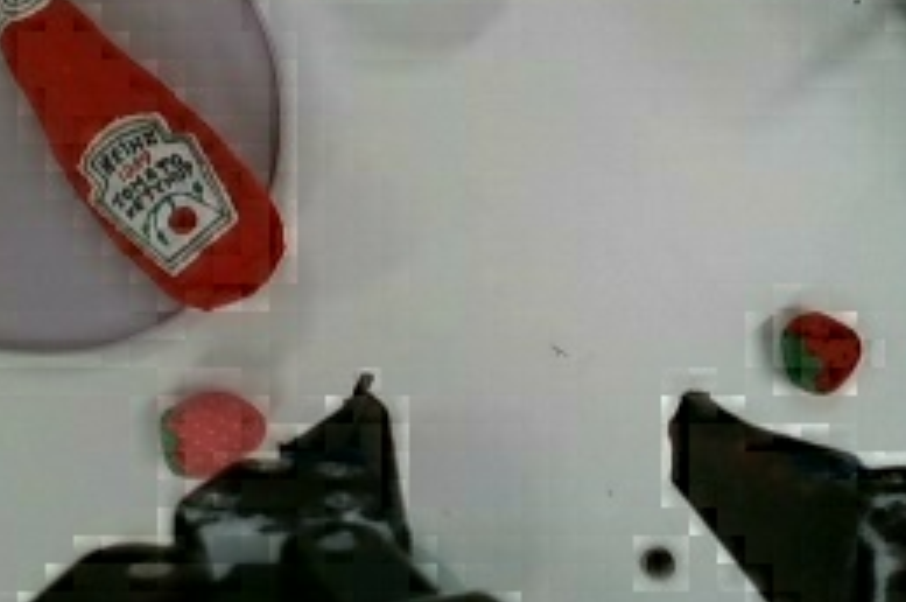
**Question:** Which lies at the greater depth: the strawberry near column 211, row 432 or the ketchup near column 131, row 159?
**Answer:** strawberry

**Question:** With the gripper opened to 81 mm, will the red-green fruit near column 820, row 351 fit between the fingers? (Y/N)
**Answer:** Y.

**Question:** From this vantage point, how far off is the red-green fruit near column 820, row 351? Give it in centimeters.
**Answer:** 55.9

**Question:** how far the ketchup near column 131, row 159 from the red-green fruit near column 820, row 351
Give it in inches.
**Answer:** 14.3

